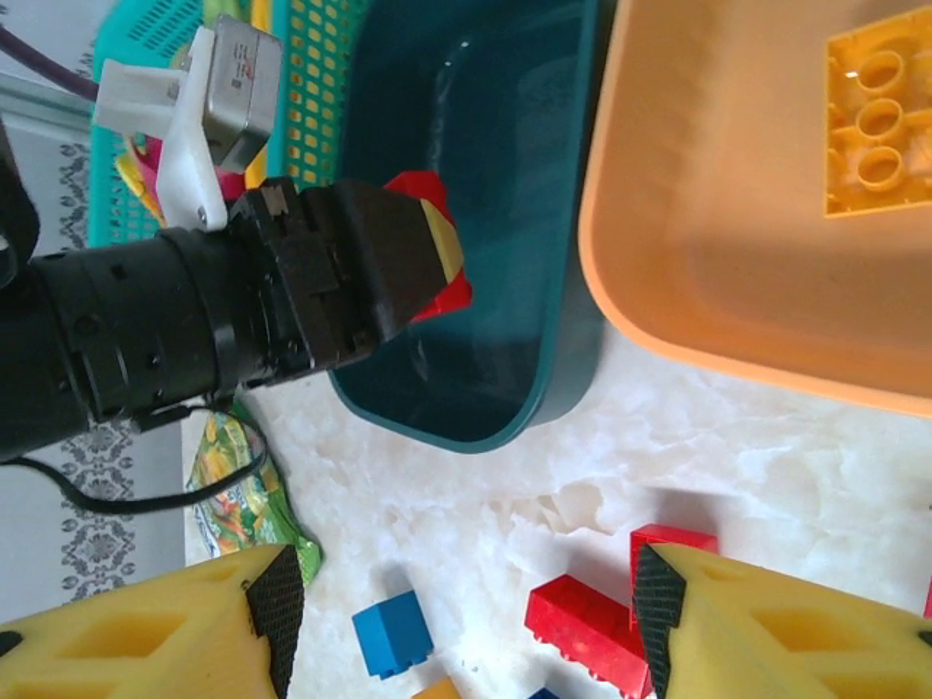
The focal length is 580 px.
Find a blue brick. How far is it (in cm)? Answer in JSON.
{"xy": [393, 634], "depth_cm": 35.4}
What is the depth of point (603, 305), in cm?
21.5
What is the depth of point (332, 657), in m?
0.444
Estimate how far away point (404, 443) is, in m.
0.390
